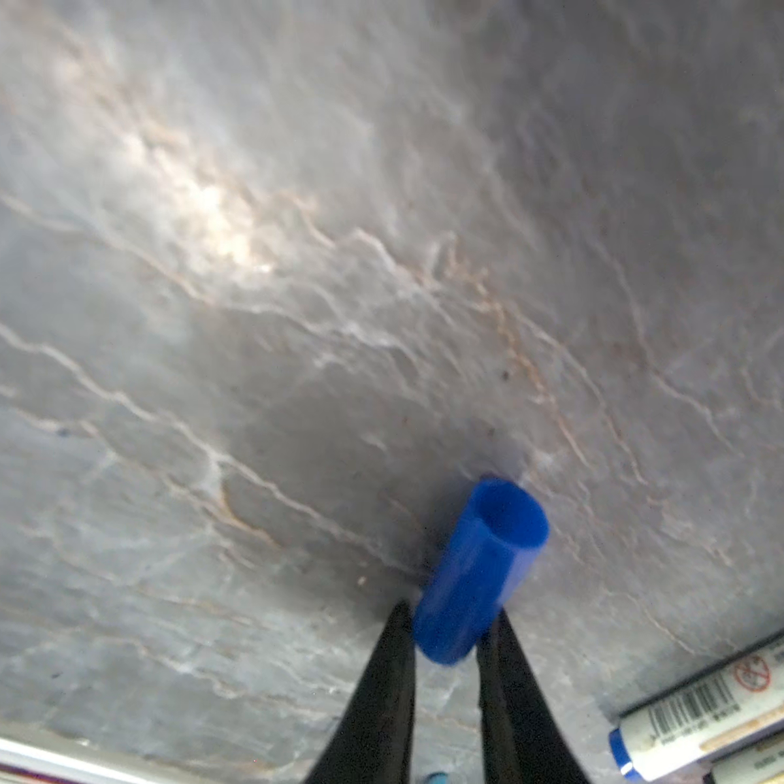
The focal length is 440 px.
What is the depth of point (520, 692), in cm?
6.7
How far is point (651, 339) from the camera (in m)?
0.066
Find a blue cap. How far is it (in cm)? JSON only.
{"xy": [481, 567], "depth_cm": 7.2}
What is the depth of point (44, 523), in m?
0.071
